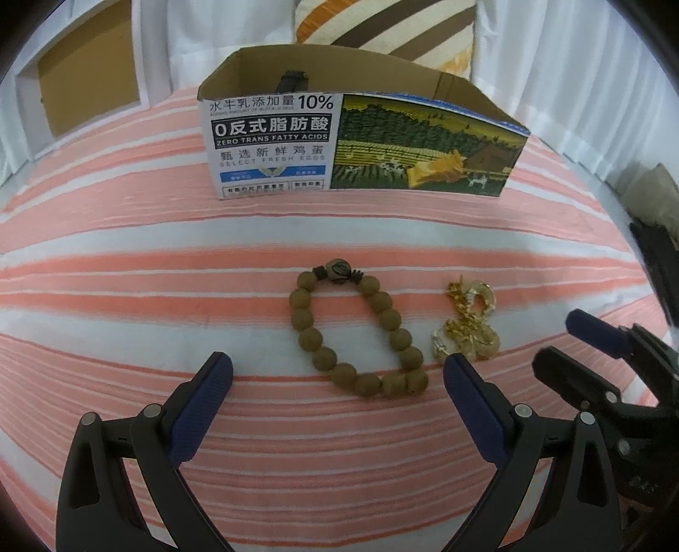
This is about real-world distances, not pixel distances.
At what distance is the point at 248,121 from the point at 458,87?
11.31 inches

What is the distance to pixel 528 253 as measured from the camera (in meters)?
0.185

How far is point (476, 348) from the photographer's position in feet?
0.403

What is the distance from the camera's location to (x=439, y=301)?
14.5 cm

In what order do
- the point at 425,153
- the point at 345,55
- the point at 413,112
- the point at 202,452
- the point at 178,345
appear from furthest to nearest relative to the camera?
1. the point at 345,55
2. the point at 425,153
3. the point at 413,112
4. the point at 178,345
5. the point at 202,452

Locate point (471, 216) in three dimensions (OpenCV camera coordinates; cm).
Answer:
(11.5, -5.5, 19.8)

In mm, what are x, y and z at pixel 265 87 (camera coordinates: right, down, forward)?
(-86, -235, 245)

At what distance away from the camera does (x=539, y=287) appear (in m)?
0.164

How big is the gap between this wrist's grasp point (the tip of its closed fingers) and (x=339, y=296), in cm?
2.8

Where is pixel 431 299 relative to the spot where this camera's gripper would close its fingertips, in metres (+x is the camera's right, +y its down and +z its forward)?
(0.055, -0.025, 0.014)

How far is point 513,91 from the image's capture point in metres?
0.384

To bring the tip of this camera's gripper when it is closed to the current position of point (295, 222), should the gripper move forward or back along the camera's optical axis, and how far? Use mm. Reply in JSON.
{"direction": "forward", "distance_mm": 36}

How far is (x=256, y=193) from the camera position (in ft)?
0.584

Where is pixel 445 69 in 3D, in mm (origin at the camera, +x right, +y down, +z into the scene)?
(215, -417, 356)

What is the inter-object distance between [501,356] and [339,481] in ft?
0.363

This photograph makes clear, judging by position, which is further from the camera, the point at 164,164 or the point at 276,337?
the point at 164,164

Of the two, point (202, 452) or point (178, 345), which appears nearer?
point (202, 452)

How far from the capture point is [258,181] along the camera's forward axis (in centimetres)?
17.0

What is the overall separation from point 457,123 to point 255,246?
164 mm

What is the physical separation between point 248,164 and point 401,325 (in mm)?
139

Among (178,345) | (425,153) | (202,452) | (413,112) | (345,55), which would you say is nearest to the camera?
(202,452)

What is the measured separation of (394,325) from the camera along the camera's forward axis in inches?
4.91

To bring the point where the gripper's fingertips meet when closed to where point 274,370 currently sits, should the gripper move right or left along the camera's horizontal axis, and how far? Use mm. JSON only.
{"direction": "left", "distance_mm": 28}

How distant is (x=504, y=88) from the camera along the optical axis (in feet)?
1.291

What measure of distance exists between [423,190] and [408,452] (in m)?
0.193

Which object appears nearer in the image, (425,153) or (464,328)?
(464,328)

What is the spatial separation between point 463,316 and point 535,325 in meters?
0.067
